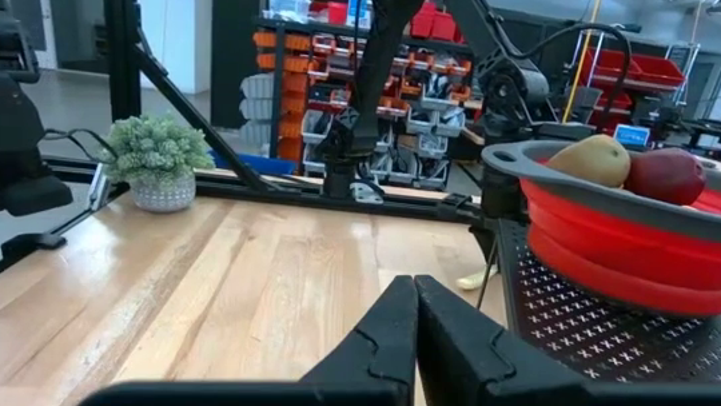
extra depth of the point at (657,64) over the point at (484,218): 3.74m
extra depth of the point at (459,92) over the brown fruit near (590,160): 2.07m
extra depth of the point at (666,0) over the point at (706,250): 3.98m
